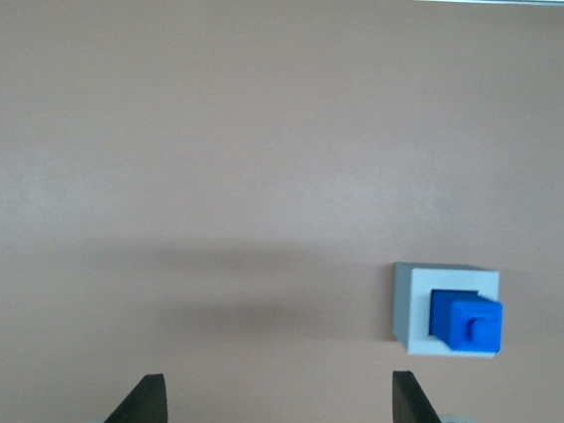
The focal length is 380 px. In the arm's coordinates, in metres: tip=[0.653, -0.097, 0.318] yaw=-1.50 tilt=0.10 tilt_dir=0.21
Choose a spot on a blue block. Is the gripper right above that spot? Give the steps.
Blue block: pixel (466, 319)
Spot straight below the gripper: (304, 274)
Offset right in the picture: about 0.146 m
Offset up in the picture: about -0.024 m
Picture right, in the arm's axes = (cos(yaw), sin(yaw)) = (cos(-1.50), sin(-1.50)) = (0.071, -0.997)
Picture up, in the arm's axes = (-sin(yaw), cos(yaw)) = (0.997, 0.071)
Move = offset right * picture right + offset up * picture up = 0.146 * (0.071, -0.997) + (-0.024) * (0.997, 0.071) = (-0.014, -0.147) m
New position = tip + move = (0.653, -0.097) + (-0.014, -0.147) = (0.639, -0.244) m
Length of the move = sqrt((-0.014)^2 + (-0.147)^2) = 0.148 m
Lined up (within 0.02 m)? 0.148 >= 0.02, so no
